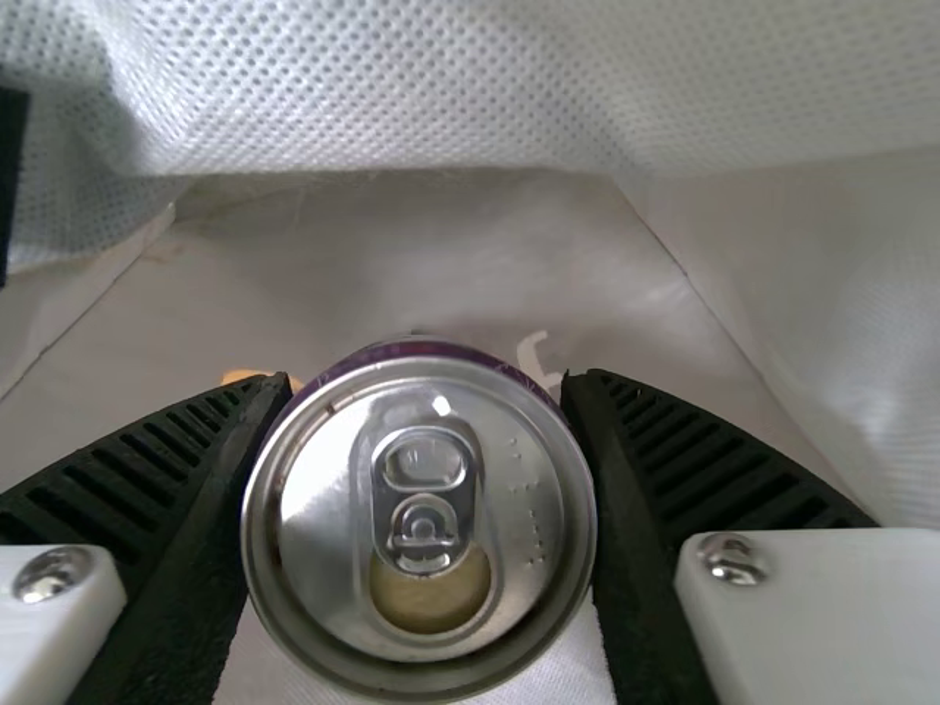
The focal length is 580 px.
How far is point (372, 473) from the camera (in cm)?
8.9
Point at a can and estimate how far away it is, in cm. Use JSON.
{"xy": [419, 517], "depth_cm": 8.7}
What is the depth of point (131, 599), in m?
0.07
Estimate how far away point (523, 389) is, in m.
0.09
